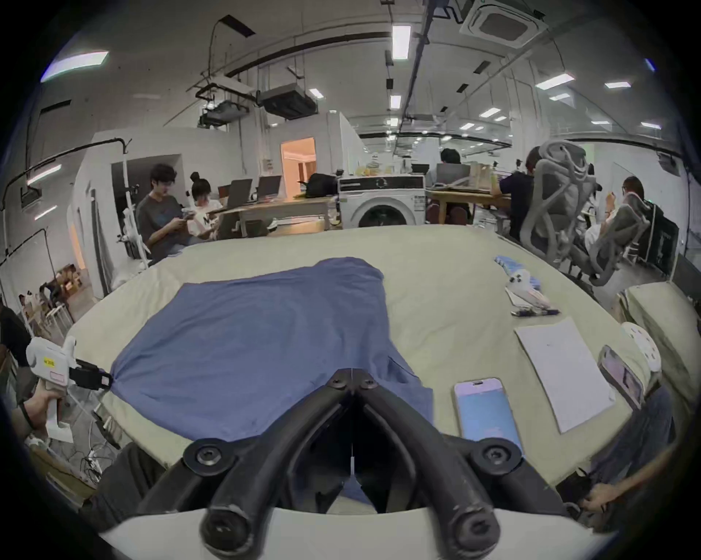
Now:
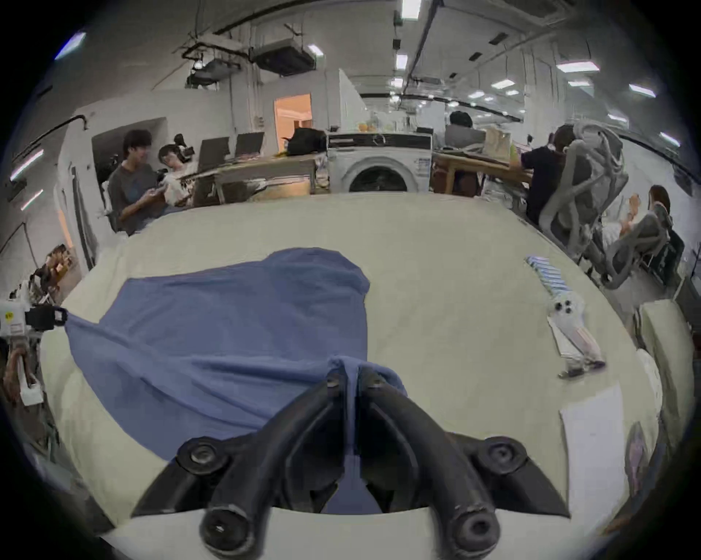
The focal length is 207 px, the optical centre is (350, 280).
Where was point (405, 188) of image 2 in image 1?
[405, 222]
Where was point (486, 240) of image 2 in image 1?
[464, 251]
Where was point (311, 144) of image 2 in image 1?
[326, 188]
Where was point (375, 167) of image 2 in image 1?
[378, 206]
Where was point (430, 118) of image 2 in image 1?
[426, 154]
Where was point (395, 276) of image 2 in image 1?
[398, 272]
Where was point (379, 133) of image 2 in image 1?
[381, 177]
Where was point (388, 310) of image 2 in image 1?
[395, 287]
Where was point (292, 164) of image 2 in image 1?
[310, 205]
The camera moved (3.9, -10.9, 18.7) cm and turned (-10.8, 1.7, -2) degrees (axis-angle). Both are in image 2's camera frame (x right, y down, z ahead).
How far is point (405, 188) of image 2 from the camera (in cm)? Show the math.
In image 1: (405, 222)
Lens distortion: too large to triangulate
Depth by eye ≈ 109.2 cm
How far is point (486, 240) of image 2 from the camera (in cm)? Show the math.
In image 1: (464, 251)
Lens distortion: too large to triangulate
Depth by eye ≈ 45.4 cm
